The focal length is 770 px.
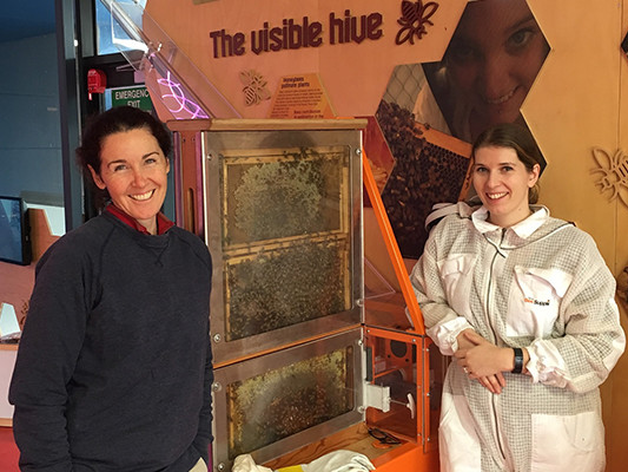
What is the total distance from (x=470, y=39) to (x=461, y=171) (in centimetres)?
53

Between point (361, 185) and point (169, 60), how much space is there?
228 cm

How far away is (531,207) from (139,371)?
1.41 metres

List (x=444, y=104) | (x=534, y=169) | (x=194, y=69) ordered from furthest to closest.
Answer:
(x=194, y=69) → (x=444, y=104) → (x=534, y=169)

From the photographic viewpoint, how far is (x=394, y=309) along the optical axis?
2747 mm

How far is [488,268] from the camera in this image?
2442 millimetres

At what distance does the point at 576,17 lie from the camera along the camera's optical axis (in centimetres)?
279

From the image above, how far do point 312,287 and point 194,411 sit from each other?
79 centimetres

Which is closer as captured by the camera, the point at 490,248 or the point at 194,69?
the point at 490,248

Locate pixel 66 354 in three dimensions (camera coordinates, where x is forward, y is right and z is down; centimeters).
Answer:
(163, -53, 25)

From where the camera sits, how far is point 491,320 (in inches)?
95.2

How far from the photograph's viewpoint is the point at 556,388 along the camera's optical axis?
7.78ft

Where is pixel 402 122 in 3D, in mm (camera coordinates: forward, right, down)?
(3386, 391, -503)

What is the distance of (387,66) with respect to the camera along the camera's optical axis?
3415mm

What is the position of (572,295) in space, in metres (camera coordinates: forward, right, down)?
(2.30, 0.78, 0.18)

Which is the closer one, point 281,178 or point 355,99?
point 281,178

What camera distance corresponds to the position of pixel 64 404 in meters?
1.66

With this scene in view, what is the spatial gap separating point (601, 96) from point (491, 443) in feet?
4.24

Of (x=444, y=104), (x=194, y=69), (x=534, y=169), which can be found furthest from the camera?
(x=194, y=69)

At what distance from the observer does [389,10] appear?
3363 mm

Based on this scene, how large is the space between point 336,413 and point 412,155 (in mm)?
1235

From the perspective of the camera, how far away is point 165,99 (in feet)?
15.2

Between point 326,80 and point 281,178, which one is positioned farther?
point 326,80
